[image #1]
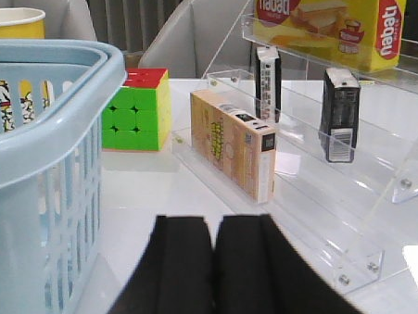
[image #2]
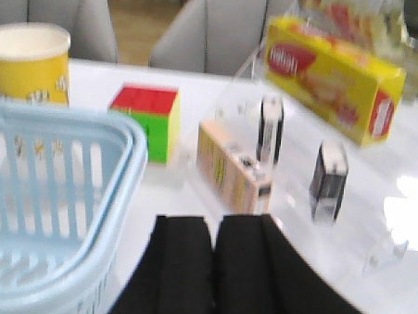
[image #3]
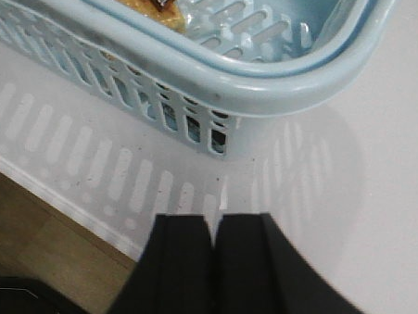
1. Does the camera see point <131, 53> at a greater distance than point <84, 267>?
No
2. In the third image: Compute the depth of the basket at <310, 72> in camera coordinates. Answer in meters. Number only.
0.184
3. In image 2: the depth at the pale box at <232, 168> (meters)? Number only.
0.561
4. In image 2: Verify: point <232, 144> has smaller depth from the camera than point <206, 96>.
Yes
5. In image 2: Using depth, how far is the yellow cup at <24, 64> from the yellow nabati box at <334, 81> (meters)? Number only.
0.374
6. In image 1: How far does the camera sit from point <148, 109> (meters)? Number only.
0.586
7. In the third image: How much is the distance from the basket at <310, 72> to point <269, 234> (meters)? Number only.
0.099
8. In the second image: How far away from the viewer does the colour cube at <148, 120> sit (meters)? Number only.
0.634
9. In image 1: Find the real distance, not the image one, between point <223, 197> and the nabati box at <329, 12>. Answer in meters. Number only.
0.224
